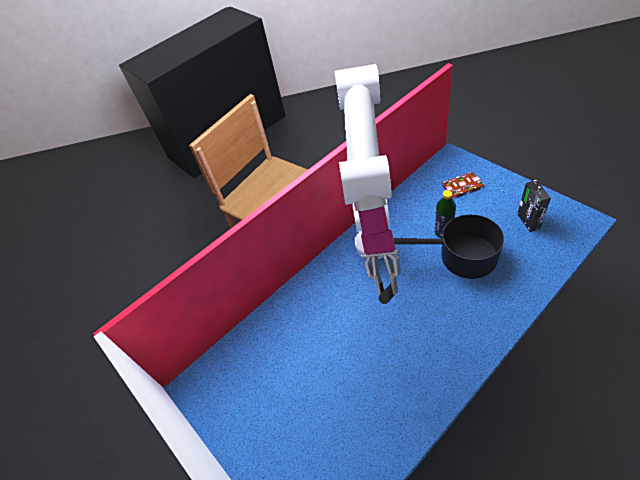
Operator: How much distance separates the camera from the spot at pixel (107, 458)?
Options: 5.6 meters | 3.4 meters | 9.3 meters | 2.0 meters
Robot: 2.0 meters
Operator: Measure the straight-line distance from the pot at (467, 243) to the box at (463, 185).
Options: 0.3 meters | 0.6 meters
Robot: 0.3 meters
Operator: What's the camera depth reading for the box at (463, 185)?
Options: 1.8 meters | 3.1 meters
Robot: 1.8 meters
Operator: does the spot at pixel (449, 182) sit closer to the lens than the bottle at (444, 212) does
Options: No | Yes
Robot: No
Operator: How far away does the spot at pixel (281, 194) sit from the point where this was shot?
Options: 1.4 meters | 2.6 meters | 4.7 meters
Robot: 1.4 meters
